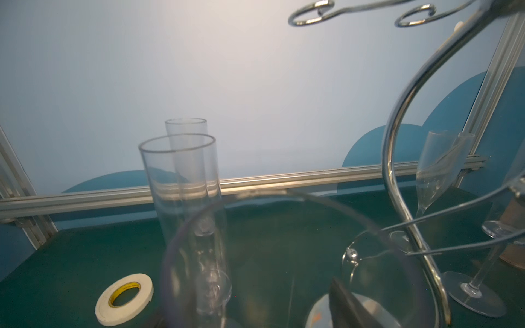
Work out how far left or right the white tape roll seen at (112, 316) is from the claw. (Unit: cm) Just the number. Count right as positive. -19.9
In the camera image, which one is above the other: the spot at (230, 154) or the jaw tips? The spot at (230, 154).
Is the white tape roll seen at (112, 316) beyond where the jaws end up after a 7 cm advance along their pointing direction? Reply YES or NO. YES.
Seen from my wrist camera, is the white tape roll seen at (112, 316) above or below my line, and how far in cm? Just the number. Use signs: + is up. -17.6
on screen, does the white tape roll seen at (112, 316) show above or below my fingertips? Below.
